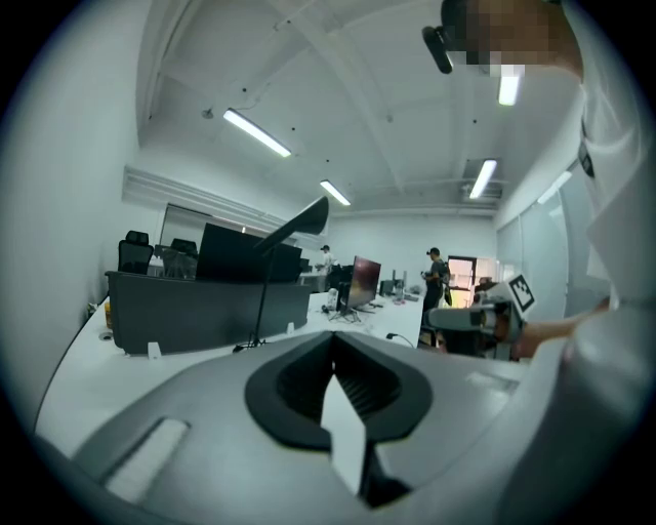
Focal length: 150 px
measured depth of the point at column 420, row 153: 2.51 m
nearest to cam (the point at column 401, row 298|the point at column 326, row 126): The point at column 401, row 298
greater camera distance (the point at column 388, row 301, the point at column 380, row 287): The point at column 380, row 287
the point at column 352, row 150 camera distance: 2.81 m
